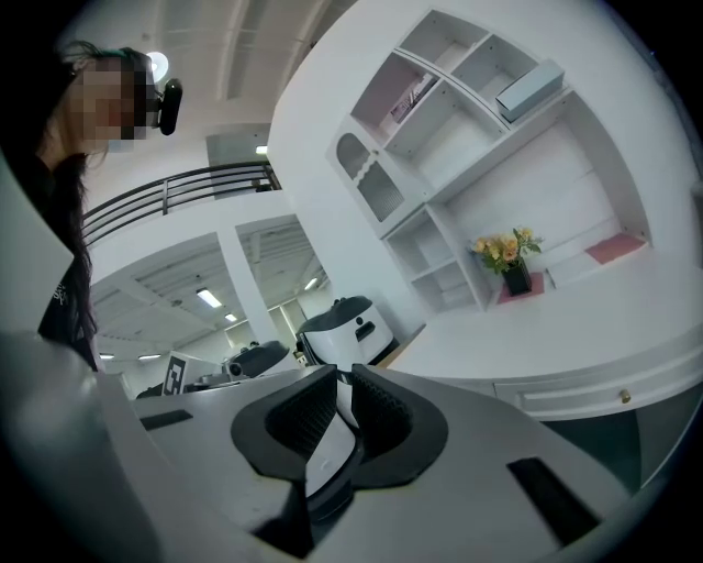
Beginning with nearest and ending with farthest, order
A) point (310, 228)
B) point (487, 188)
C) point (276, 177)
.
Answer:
1. point (487, 188)
2. point (310, 228)
3. point (276, 177)

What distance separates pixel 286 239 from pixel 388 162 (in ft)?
8.37

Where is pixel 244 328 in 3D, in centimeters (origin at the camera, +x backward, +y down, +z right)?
(-457.3, 140.2, -329.1)

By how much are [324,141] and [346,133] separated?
0.69 m

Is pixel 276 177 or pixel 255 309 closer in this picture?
pixel 255 309

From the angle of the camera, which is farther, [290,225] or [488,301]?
[290,225]

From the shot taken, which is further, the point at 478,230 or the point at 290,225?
the point at 290,225

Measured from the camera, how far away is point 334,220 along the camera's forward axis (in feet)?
5.04

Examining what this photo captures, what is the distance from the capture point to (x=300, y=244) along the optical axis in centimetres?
326.7

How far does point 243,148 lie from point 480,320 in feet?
18.27

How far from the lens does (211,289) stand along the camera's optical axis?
9.988ft

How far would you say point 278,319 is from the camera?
4658 millimetres

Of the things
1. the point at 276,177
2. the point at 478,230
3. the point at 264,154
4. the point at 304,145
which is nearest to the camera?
the point at 478,230

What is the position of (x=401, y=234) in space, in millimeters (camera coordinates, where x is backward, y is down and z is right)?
(-870, -266, 282)

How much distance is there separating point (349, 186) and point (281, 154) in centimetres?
178.1

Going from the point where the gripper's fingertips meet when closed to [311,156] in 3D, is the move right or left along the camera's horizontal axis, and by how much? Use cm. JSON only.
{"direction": "left", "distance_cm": 38.3}

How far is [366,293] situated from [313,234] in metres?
0.96

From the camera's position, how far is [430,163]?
713 millimetres

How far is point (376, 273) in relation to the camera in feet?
4.49

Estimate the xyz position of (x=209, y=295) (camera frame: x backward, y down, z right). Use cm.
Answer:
(-288.8, 25.4, -297.5)

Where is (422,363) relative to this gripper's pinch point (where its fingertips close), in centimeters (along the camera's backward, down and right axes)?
(-41.7, 22.8, 26.0)

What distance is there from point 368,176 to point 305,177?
47.44 inches

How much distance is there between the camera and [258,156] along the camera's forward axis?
3.65 m

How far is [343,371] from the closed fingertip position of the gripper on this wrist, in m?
0.98

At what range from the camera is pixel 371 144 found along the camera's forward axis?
65.4 centimetres

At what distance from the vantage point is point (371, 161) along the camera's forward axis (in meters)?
0.70

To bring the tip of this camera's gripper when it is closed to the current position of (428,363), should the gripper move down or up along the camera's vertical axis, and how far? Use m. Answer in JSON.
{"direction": "down", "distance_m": 0.219}
